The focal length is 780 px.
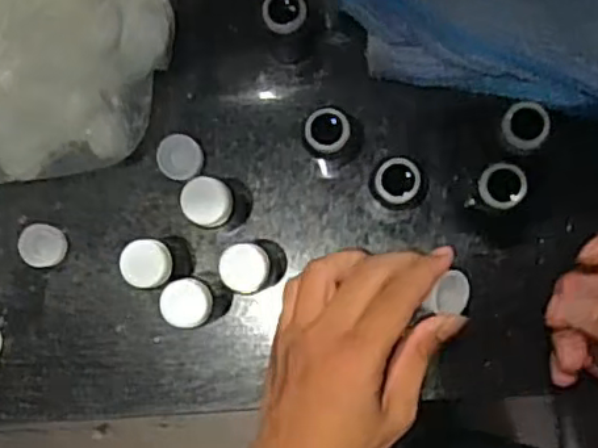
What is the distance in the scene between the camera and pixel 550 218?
446mm

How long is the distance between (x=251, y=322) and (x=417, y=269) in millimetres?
107

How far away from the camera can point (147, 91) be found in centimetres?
44.1

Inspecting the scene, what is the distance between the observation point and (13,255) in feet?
1.527

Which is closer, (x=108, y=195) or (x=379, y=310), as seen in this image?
(x=379, y=310)

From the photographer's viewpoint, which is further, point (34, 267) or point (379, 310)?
point (34, 267)

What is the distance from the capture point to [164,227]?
462 mm

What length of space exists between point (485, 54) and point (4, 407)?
0.347 m

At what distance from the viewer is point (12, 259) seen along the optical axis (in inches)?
18.35

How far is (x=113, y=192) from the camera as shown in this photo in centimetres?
46.0

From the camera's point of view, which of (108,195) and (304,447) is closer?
(304,447)

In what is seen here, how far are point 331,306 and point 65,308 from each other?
17.0 cm

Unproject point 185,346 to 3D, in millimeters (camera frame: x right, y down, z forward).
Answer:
(-68, 73, 464)

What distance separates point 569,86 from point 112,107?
24.6cm

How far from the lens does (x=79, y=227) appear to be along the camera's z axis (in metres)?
0.465

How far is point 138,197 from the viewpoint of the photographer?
18.12 inches

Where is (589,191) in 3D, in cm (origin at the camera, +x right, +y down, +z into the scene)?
(15.9, -1.8, 44.3)

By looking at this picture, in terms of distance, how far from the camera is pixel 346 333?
1.294 feet

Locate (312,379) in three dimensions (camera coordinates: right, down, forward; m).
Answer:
(0.007, 0.077, 0.387)

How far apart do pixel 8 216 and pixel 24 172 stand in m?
0.037

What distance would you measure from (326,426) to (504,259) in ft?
0.473
